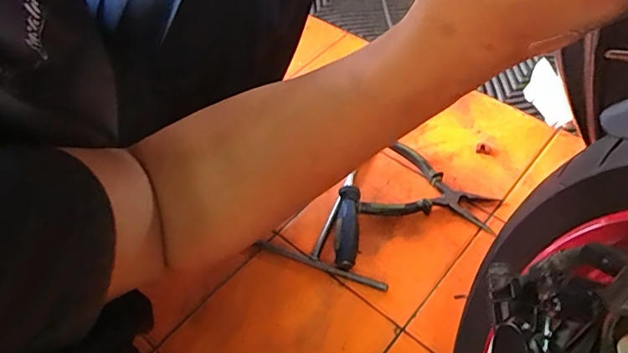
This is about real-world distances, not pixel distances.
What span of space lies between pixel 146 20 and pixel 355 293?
382mm

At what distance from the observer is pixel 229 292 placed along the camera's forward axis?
1.921 feet

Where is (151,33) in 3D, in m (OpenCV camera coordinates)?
(-0.149, -0.130, 0.439)

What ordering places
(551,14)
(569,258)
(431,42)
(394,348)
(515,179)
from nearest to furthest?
(551,14) < (431,42) < (569,258) < (394,348) < (515,179)

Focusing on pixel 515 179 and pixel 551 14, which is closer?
pixel 551 14

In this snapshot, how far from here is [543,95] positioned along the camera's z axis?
65.2 cm

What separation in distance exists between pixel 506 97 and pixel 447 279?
358 millimetres

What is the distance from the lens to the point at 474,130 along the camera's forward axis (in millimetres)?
746

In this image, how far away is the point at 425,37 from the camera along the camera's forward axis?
19.5cm

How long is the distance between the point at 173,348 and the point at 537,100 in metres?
0.564

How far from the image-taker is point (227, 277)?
0.596 metres

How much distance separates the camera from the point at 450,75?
7.84 inches

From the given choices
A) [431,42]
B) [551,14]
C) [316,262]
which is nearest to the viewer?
[551,14]

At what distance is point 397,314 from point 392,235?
114 millimetres

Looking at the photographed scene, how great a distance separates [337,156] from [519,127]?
596 millimetres

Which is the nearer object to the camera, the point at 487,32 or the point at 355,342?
the point at 487,32

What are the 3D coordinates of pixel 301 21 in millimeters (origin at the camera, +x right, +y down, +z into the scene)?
(-12, -147, 456)

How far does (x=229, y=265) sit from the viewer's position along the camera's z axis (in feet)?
1.973

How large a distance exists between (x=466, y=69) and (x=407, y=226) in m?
0.475

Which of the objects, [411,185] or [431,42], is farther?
[411,185]

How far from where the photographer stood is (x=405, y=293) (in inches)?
23.16

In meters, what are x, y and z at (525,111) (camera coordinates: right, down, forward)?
(0.337, -0.103, 0.767)

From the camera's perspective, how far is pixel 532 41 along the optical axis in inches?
7.21
